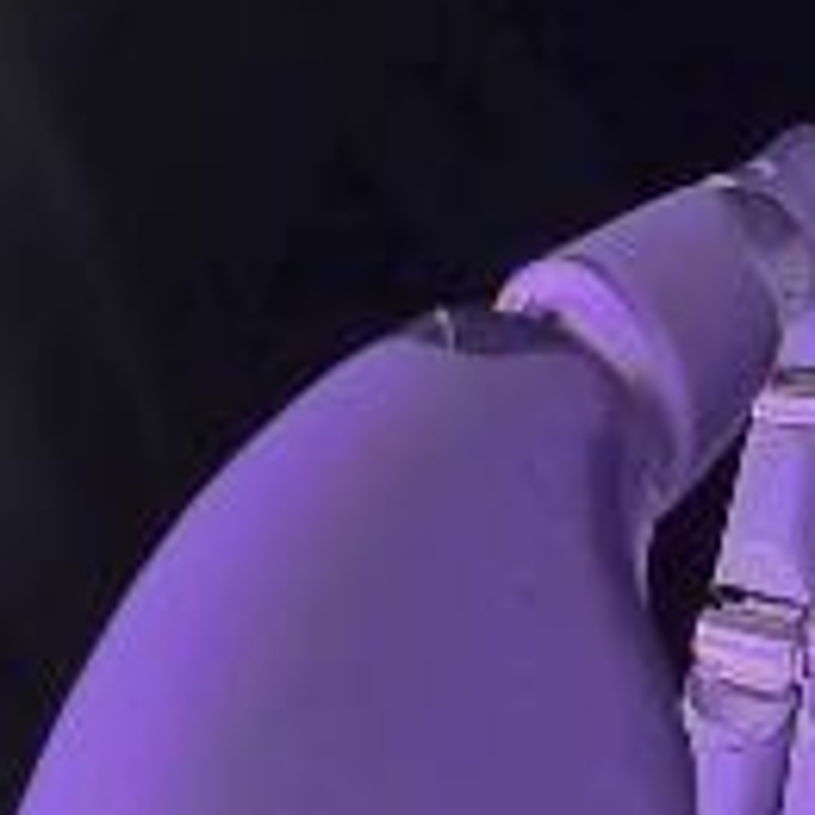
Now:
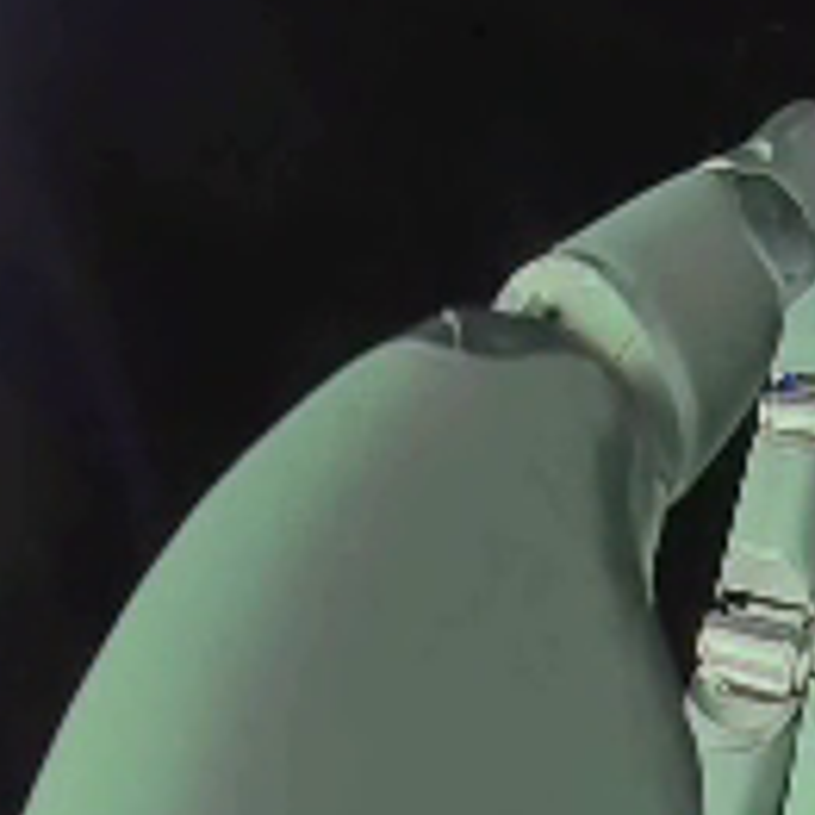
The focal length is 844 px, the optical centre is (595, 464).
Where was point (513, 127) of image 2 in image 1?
[524, 13]
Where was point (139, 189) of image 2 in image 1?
[146, 100]
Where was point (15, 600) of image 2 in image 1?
[34, 519]
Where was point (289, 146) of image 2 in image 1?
[297, 45]
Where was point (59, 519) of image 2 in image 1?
[75, 435]
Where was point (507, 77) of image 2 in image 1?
out of view
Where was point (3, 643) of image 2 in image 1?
[23, 564]
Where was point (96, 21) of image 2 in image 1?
out of view
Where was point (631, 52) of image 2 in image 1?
out of view
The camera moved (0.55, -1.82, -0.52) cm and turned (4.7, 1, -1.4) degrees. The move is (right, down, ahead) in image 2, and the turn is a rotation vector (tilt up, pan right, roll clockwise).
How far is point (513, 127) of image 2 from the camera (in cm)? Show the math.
Same point in image 1: (524, 13)
Lens distortion: too large to triangulate
Depth ≈ 68.1 cm
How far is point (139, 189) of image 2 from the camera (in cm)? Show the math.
Same point in image 1: (146, 100)
Lens distortion: too large to triangulate
Depth ≈ 78.1 cm
